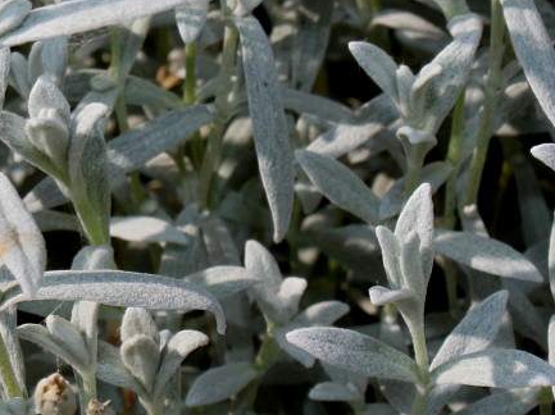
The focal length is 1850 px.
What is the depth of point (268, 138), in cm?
23.2
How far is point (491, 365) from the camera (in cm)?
20.7
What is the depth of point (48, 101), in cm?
21.4
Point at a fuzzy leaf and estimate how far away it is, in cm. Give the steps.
Position in the image: (267, 123)
Opposite edges: (249, 16), (285, 236)
Span in pixels = sqrt((285 - 249)^2 + (236 - 16)^2) = 223 px
True span ≈ 2.8 cm
Depth = focal length * true span / span in pixels = 1850 * 2.8 / 223 = 23.2 cm
